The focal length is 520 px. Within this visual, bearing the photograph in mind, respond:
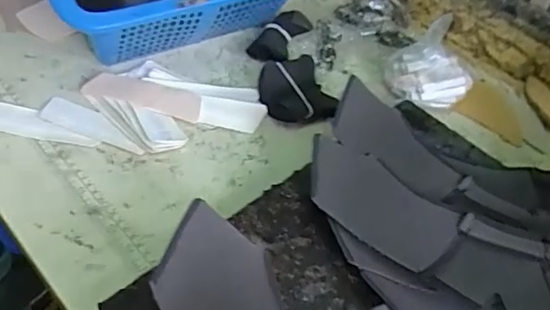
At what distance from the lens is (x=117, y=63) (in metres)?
0.561

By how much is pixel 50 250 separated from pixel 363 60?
0.395 meters

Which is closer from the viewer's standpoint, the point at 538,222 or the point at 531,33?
the point at 538,222

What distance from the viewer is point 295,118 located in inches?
20.33

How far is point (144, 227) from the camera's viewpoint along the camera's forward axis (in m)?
0.431

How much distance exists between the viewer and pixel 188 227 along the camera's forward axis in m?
0.327

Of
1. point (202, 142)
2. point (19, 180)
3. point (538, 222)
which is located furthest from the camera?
point (202, 142)

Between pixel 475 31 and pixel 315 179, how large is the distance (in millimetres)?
348

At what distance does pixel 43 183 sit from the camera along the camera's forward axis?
45.1 cm

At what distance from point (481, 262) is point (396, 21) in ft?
1.185

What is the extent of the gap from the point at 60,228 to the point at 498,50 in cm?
52.4

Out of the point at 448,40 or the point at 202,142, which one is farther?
the point at 448,40

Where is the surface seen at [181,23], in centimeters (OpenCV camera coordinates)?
(-9.5, -13.4, 52.6)

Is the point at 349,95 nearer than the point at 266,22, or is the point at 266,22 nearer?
the point at 349,95

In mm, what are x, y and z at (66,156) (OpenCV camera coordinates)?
(-191, 1, 474)

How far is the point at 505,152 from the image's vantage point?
0.528m

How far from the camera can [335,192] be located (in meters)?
0.412

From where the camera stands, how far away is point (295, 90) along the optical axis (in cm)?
53.4

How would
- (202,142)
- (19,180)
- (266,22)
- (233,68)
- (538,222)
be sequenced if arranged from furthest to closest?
(266,22)
(233,68)
(202,142)
(19,180)
(538,222)

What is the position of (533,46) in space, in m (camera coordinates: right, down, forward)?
(0.295, -0.124, 0.590)

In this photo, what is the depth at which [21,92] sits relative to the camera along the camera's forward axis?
1.720 ft

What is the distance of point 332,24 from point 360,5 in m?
0.065

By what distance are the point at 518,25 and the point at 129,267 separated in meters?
0.497
